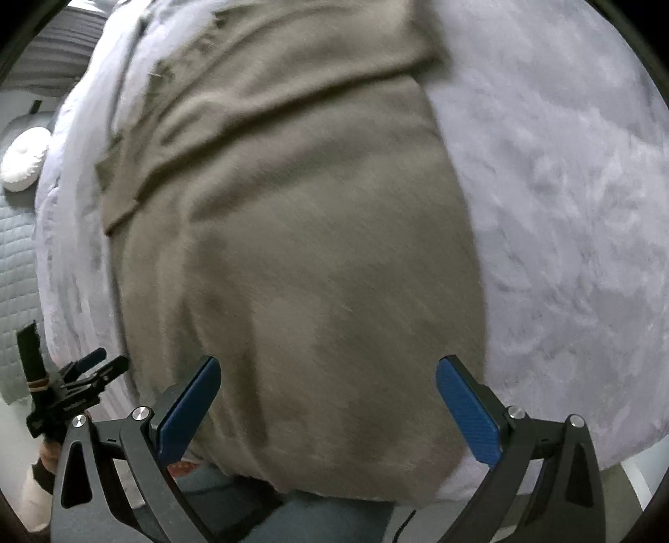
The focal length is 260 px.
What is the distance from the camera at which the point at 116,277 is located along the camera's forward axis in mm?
292

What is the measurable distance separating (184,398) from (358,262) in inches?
4.68

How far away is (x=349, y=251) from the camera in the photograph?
0.512 feet

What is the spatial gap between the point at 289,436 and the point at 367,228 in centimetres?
16.8

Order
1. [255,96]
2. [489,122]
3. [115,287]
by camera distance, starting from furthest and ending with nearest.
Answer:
[115,287] → [255,96] → [489,122]

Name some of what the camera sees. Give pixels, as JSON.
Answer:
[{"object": "grey bed cover", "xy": [565, 209]}, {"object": "white round cushion", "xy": [23, 165]}]

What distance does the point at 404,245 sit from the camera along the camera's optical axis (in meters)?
0.14

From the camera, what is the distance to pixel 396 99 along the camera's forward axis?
0.443ft

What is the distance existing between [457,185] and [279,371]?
0.17 metres

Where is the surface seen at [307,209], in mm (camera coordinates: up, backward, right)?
(50, -164, -13)

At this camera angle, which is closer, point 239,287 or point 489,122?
point 489,122

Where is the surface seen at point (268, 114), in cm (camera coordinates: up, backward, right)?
(13.8, -17.1, -4.8)

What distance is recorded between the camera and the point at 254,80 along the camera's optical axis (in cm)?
17.6

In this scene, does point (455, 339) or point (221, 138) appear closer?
point (455, 339)

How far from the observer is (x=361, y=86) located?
0.14 m

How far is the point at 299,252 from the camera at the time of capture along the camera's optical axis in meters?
0.17

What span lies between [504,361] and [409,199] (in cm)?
11.4

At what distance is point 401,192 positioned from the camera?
0.14 m
